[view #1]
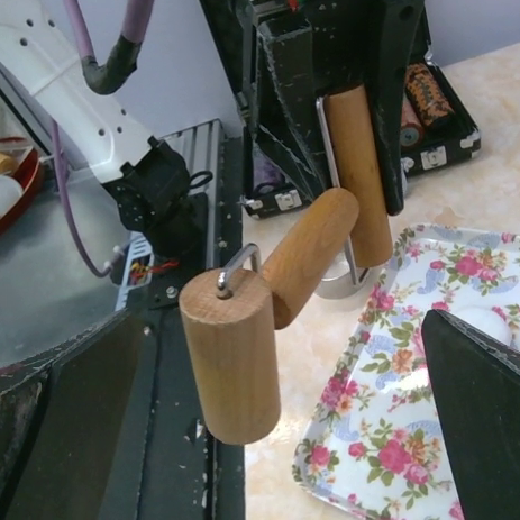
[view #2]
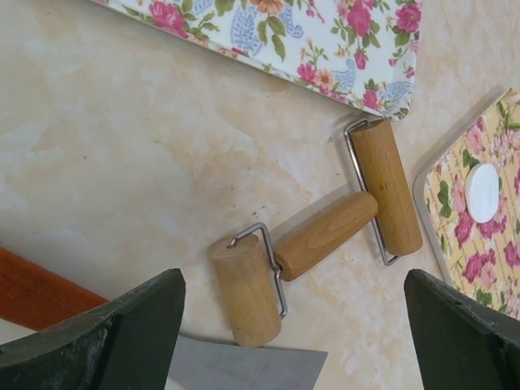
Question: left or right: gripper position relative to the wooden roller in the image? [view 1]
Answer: Left

